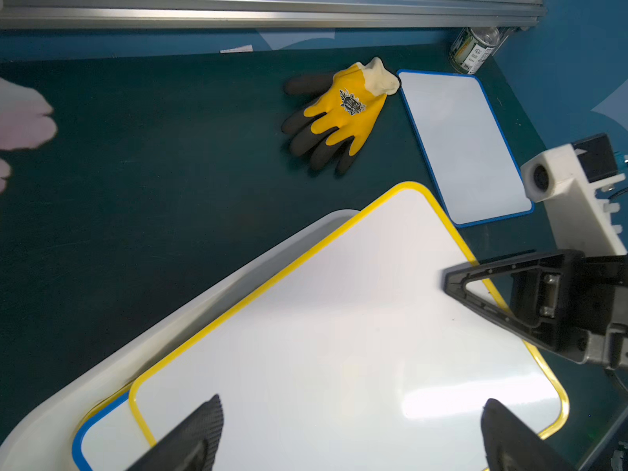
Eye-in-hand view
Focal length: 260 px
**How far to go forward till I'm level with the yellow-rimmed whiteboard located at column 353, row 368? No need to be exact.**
Approximately 9 cm

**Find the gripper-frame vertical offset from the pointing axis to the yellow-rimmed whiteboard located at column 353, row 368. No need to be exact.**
Down: 10 cm

